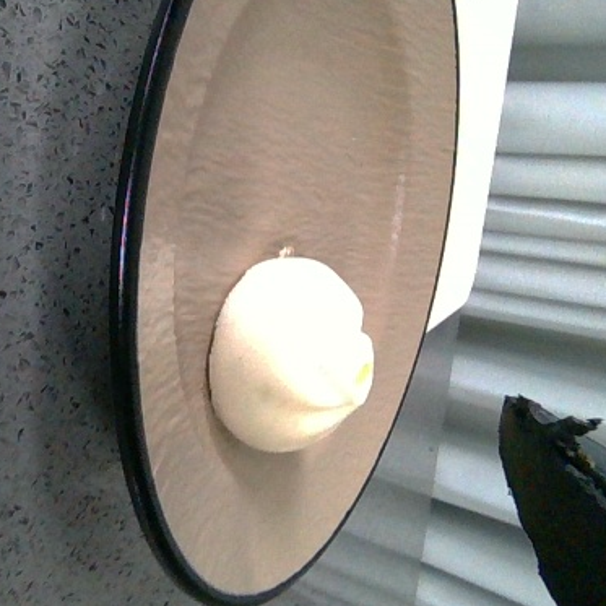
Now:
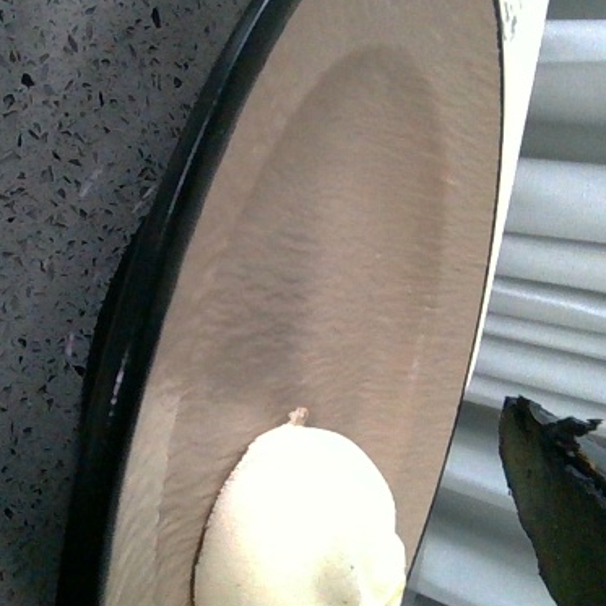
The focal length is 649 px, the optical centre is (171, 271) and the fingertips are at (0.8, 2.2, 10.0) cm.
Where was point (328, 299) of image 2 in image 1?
[308, 167]
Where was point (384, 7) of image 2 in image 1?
out of view
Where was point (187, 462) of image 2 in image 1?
[193, 279]
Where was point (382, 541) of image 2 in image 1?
[353, 338]
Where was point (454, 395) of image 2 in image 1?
[432, 266]
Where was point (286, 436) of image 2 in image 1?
[273, 261]
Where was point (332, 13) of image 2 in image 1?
out of view
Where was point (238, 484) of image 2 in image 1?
[236, 293]
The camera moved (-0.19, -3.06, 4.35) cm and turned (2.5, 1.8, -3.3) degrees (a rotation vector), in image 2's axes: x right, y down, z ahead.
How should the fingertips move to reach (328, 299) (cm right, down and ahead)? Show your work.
Same point in image 1: (308, 167)
Lens distortion: small
Without the rotation = (308, 167) rotated by (-2.5, -1.8, 3.3) degrees = (291, 204)
Shift in y = 204 - 299 = -95 px
Pixels from centre = 204 - 271 = -67 px
Depth = (focal length × move down - pixels from centre × move ahead) / shift = (649 × (-3.06) - (-67) × 4.35) / (-95) = (-1985.94 - (-291.45)) / (-95) = -1694.49 / (-95) = 17.8 cm
Right of the camera = (x - centre x) × depth / focal length = (328 - 171) × 17.8 / 649 = 4.3 cm
Down from the camera = (y - centre y) × depth / focal length = (299 - 271) × 17.8 / 649 = 0.8 cm
Offset = (right, down, depth) - fingertips = (4.3, 0.8, 17.8) - (0.8, 2.2, 10.0) = (3.5, -1.4, 7.8) cm
Would the fingertips close on that exact spot? no
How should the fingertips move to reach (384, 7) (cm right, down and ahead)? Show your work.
Same point in image 1: out of view, so can't triangulate
Depth ≈ 12.2 cm
Right of the camera = (x - centre x) × depth / focal length = (384 - 171) × 12.2 / 649 = 4.0 cm
Down from the camera = (y - centre y) × depth / focal length = (7 - 271) × 12.2 / 649 = -5.0 cm
Offset = (right, down, depth) - fingertips = (4.0, -5.0, 12.2) - (0.8, 2.2, 10.0) = (3.2, -7.2, 2.2) cm
Would the fingertips close on that exact spot? no
